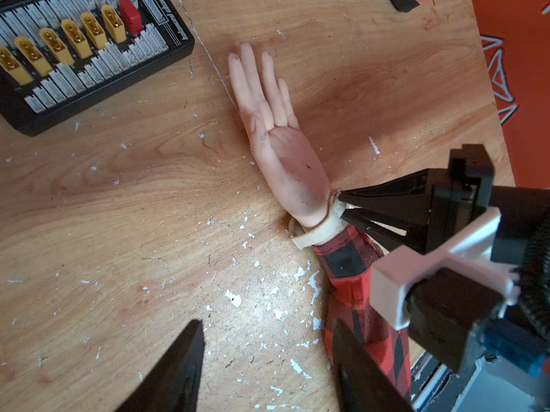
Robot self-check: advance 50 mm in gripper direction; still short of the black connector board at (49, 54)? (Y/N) Y
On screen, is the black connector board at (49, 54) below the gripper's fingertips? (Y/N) N
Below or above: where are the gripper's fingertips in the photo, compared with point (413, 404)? above
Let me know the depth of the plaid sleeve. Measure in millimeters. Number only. 243
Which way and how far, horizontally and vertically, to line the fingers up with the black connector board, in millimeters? 149 to the left and 98 up
